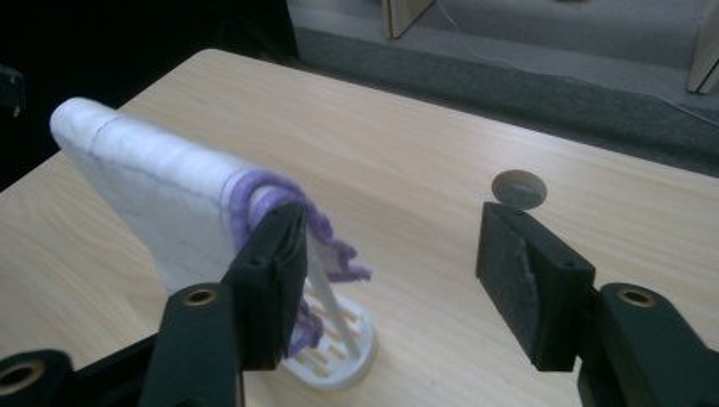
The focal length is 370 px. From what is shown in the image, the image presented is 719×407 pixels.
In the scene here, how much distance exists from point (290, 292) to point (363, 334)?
20.3 cm

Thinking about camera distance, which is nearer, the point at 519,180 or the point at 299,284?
the point at 299,284

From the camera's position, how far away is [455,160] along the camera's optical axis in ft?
1.266

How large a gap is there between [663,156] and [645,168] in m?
1.014

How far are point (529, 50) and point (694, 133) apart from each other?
2.143ft

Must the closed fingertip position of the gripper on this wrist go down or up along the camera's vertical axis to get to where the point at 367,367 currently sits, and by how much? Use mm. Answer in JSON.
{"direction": "down", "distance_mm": 110}

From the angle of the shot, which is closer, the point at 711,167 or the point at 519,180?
the point at 519,180

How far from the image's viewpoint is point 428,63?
1.557 metres

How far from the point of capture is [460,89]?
1430 millimetres

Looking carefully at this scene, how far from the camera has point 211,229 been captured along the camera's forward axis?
0.156 meters

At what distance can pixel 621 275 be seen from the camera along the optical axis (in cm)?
28.7

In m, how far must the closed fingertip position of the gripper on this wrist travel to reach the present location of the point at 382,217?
0.242

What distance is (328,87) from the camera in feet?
1.628

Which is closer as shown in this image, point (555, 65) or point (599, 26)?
point (555, 65)

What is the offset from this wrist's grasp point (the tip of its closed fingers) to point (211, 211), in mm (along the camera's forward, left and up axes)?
(27, 65, 4)

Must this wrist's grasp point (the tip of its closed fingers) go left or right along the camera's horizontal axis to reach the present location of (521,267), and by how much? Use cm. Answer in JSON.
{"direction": "right", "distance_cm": 2.6}

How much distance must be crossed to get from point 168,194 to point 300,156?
27.0cm

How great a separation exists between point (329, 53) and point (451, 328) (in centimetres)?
165.5

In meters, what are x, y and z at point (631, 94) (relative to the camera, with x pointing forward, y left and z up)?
(1.284, -0.958, 0.384)

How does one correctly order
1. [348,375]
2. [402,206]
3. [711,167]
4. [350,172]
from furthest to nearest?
[711,167], [350,172], [402,206], [348,375]

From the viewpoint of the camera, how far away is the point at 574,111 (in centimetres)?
127.5

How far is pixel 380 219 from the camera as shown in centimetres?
35.3

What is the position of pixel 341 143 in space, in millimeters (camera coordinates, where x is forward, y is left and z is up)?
(426, 20, 69)

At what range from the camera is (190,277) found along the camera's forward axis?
0.214 metres

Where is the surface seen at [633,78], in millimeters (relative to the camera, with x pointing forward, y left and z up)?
(1330, -998, 453)

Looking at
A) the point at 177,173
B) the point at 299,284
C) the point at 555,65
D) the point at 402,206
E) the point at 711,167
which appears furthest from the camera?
the point at 555,65

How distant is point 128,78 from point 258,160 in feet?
3.200
